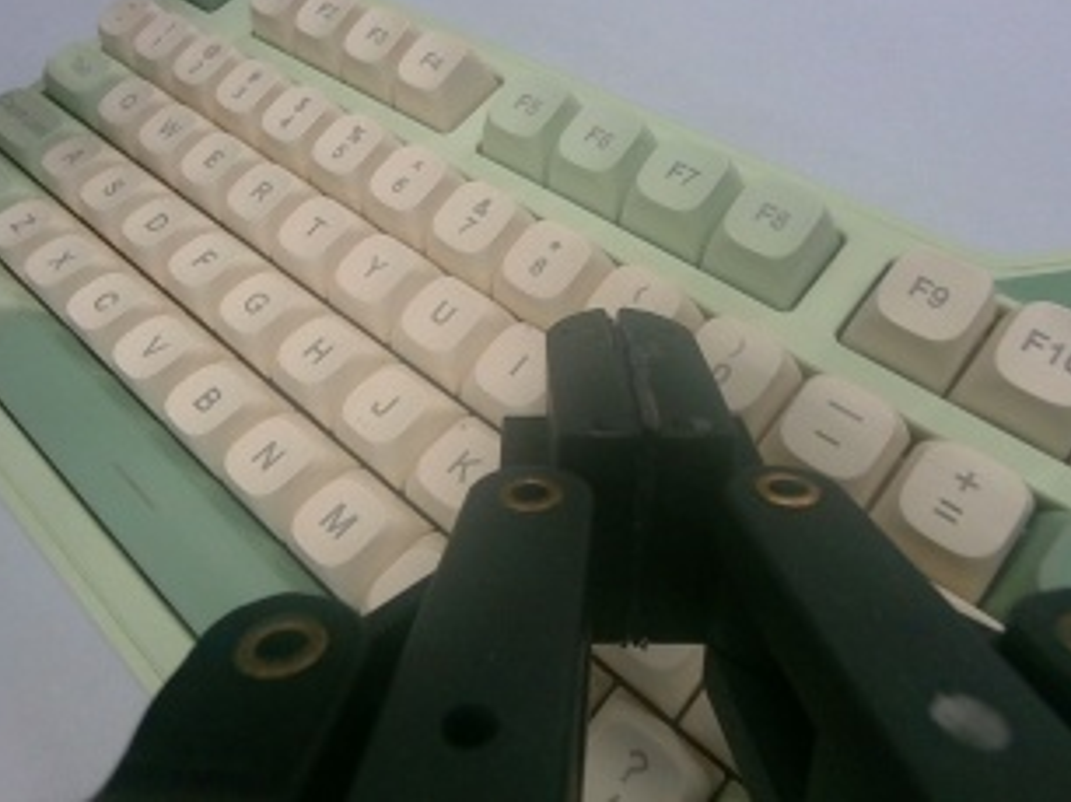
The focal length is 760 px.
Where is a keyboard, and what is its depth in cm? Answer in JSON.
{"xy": [211, 281], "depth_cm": 15.0}
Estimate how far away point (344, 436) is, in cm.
13.1
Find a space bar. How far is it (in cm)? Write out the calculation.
Position in the image: (211, 562)
Edge pixels: (95, 513), (169, 439)
Apparent size = √((169 − 95)² + (513 − 439)²) = 105 px
Real size ≈ 1.7 cm
Distance from the camera = focal length × real size ÷ apparent size = 760 × 1.7 ÷ 105 = 12.3 cm
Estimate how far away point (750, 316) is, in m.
0.131
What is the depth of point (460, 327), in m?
0.134
